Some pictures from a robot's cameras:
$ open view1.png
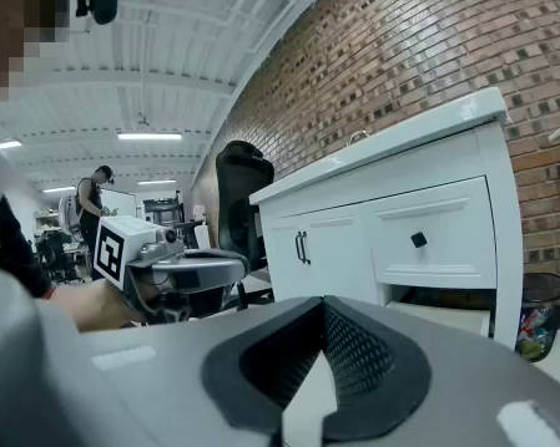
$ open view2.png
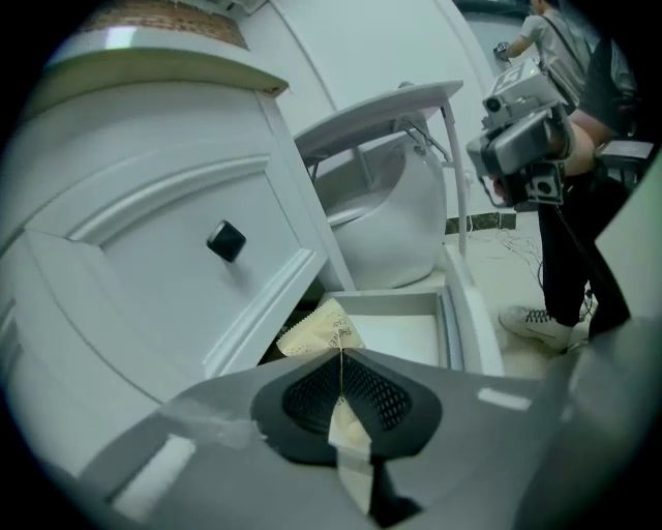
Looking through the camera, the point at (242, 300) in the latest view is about 14.1 centimetres away.
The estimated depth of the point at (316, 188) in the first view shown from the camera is 60.5 centimetres.
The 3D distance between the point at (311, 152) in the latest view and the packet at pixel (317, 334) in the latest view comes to 66.6 centimetres.
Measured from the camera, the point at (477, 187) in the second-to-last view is 21.8 centimetres away.
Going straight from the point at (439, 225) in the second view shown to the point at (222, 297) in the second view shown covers 70.1 centimetres.
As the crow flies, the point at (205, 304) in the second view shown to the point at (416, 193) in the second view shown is 62.6 centimetres.
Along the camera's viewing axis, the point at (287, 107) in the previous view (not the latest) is 145.9 centimetres out.
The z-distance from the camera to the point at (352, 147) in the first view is 41.5 centimetres.
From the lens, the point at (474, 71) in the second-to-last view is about 34.3 centimetres away.
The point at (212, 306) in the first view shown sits 25.3 centimetres from the camera.
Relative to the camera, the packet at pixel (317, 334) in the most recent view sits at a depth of 12.0 centimetres.
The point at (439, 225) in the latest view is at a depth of 54.7 centimetres.
